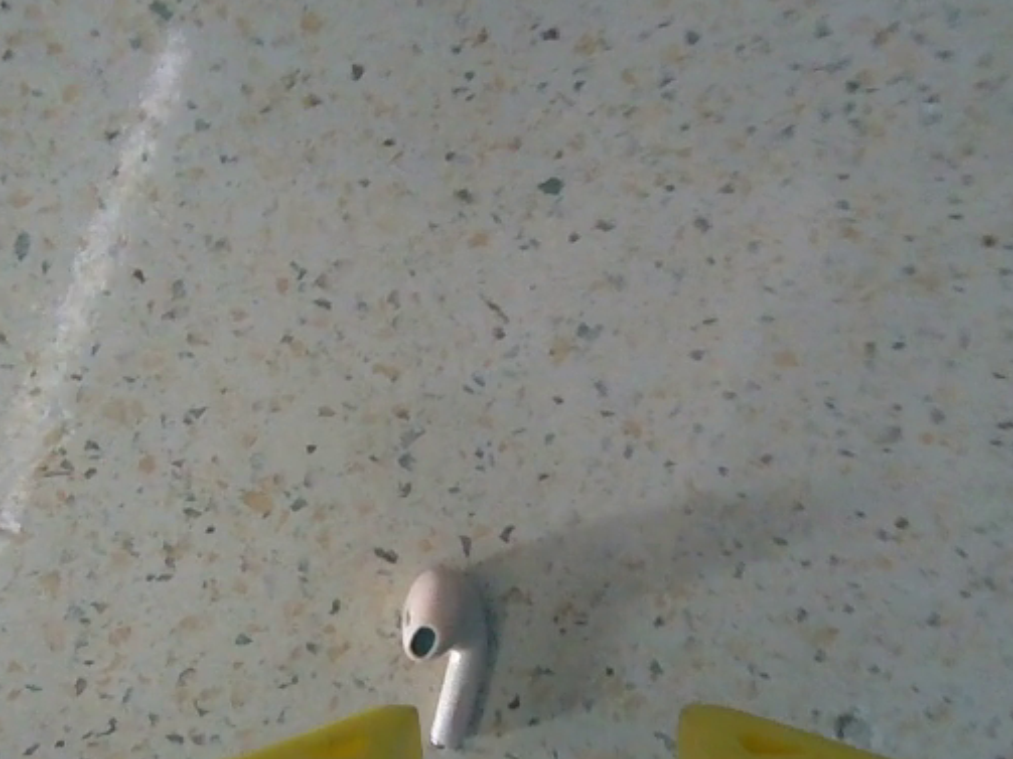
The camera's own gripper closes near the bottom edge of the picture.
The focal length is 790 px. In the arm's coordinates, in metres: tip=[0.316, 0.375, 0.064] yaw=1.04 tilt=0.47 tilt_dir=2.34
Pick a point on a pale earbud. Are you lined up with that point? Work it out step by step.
Pale earbud: pixel (444, 641)
Going straight down, the gripper lands at: (509, 640)
Offset right in the image ≈ -0.011 m
Offset up in the image ≈ 0.004 m
Image right, in the arm's axes = (cos(yaw), sin(yaw)) = (cos(1.04), sin(1.04)) = (0.506, 0.862)
Image up, in the arm's axes = (-sin(yaw), cos(yaw)) = (-0.862, 0.506)
Move = offset right × image right + offset up × image up = -0.011 × (0.506, 0.862) + 0.004 × (-0.862, 0.506) = (-0.009, -0.007) m
Target = tip + move = (0.316, 0.375) + (-0.009, -0.007) = (0.307, 0.368) m
Length of the move = √((-0.009)² + (-0.007)²) = 0.011 m
Lined up (within 0.02 m)? 0.011 < 0.02, so yes
